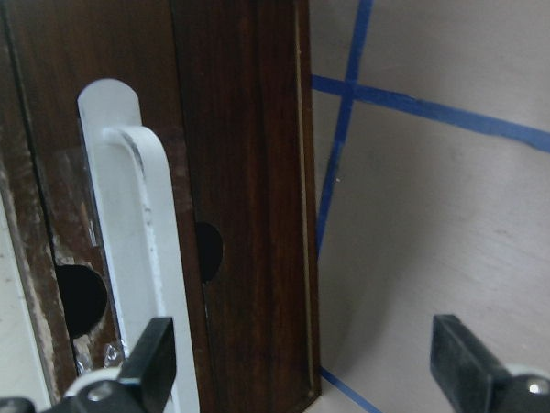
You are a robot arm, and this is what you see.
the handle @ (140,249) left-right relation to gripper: Left
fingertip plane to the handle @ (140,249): 5.7 centimeters
